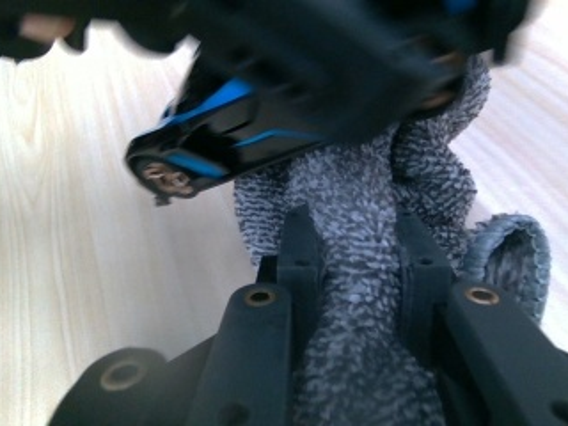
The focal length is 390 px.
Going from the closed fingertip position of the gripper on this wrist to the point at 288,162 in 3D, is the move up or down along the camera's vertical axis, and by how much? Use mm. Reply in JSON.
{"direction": "up", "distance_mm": 21}

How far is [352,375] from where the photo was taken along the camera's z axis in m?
0.07

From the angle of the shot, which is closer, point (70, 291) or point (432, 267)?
point (432, 267)

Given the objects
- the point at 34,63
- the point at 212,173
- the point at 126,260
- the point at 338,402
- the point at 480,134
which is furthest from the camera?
the point at 34,63

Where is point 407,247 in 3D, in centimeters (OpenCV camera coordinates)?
(2.6, 0.7, 7.9)

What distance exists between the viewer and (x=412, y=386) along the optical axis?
0.07 m

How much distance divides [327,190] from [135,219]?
171mm

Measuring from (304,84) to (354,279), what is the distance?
0.130 ft

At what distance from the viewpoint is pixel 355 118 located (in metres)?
0.07

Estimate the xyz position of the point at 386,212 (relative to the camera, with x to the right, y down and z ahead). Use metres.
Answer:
(0.024, 0.000, 0.090)

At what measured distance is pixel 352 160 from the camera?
96mm

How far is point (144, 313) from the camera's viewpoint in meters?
0.20

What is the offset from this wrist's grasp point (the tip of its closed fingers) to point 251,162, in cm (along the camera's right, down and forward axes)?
(-2.7, -2.1, 0.5)

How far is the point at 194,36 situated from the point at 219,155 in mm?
57

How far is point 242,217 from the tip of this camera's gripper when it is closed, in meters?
0.03

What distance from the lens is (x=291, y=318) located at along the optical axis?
0.07 m

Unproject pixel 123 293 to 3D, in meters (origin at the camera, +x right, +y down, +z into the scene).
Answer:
(-0.085, 0.043, 0.211)

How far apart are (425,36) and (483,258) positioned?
5.8 centimetres

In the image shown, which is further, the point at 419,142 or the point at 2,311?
the point at 2,311

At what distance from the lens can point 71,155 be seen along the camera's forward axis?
0.954 feet

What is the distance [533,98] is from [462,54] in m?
0.15

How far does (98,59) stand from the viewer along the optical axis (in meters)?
0.35

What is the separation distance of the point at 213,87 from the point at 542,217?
0.458ft

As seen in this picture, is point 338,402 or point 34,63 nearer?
point 338,402

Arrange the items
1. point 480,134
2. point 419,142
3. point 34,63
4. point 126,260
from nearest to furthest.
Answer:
point 419,142 → point 480,134 → point 126,260 → point 34,63

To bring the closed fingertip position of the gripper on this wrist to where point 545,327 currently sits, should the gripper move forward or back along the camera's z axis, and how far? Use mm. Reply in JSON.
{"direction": "forward", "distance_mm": 22}

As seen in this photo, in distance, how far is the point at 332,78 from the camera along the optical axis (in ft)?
0.21
